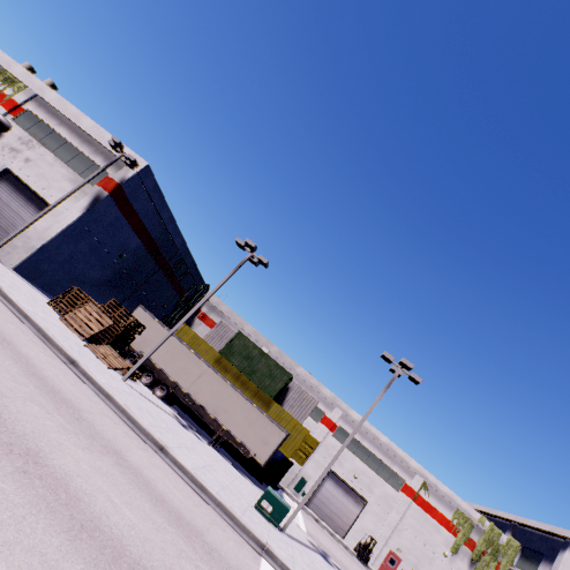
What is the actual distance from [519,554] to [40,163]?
62.0m

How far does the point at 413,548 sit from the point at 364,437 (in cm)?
1150

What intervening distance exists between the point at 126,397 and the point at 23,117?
81.5ft

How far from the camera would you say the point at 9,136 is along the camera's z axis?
1109 inches

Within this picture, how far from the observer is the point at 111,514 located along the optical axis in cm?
701

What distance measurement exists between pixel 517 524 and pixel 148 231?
5559 cm

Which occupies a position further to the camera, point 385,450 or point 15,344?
point 385,450

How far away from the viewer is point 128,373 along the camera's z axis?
753 inches

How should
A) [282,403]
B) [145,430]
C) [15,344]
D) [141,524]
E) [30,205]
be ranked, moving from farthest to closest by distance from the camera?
[282,403] → [30,205] → [145,430] → [15,344] → [141,524]

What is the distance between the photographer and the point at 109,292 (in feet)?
106

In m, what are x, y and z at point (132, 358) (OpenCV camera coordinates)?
(-11.47, 5.66, 28.23)

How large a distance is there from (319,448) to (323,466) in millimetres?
1922

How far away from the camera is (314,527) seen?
95.3 feet

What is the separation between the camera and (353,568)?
25921 millimetres

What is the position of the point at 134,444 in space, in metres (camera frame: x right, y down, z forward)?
(-4.89, 5.27, 12.01)

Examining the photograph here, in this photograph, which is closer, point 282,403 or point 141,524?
point 141,524

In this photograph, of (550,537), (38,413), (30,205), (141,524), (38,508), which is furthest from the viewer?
(550,537)

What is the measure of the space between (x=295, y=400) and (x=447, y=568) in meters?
23.3

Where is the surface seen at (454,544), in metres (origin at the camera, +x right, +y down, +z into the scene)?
(17.26, 26.46, 35.09)

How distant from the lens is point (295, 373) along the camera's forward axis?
139ft

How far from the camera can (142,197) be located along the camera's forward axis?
2882 centimetres

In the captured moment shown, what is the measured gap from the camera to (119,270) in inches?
1248

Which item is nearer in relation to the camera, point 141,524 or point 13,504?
point 13,504
